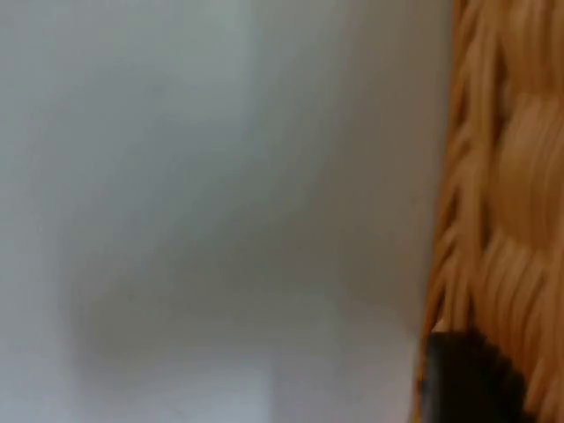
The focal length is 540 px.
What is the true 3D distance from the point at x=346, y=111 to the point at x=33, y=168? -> 6.1 cm
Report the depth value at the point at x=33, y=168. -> 9.1 cm
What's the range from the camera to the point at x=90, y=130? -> 9.3 cm
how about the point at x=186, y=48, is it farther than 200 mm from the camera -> no
